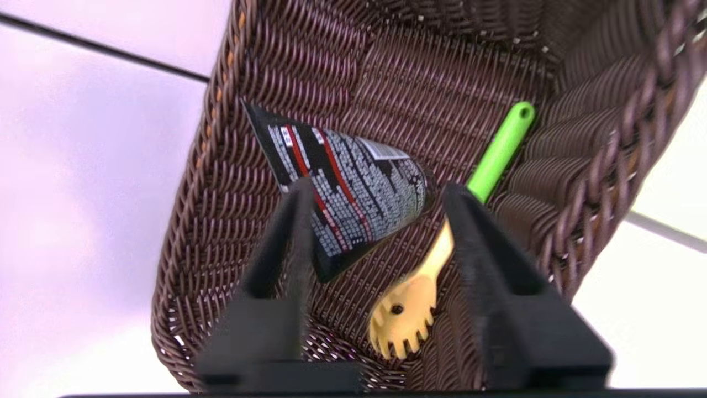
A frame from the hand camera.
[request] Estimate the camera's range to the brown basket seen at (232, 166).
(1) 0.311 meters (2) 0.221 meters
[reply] (2)
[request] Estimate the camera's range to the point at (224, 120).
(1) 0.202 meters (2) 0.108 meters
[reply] (1)
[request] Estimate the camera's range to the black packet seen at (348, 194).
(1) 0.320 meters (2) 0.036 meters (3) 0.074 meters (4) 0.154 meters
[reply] (4)
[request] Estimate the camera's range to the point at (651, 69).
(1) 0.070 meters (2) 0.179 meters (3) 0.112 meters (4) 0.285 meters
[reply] (3)
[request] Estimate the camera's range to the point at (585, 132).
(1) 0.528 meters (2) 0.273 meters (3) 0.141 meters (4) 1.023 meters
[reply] (3)
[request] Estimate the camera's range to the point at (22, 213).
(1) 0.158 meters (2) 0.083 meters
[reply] (1)
